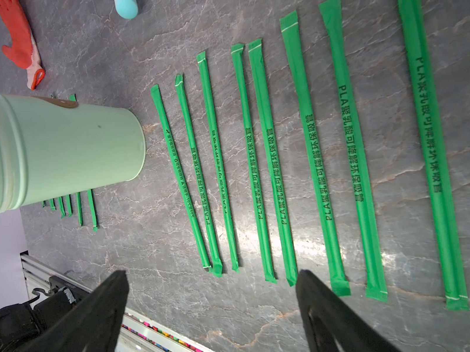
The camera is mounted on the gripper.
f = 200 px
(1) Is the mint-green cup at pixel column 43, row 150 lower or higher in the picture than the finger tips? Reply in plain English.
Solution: The mint-green cup at pixel column 43, row 150 is higher in the picture.
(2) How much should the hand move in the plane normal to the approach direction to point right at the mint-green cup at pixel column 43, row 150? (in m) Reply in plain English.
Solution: Aligning the claw with the mint-green cup at pixel column 43, row 150 in the gripper's frame takes 0.156 meters to the left and 0.022 meters up.
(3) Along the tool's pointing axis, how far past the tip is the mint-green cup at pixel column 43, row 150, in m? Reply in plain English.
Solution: The remaining forward travel before the fingers are even with the mint-green cup at pixel column 43, row 150 is 0.107 meters.
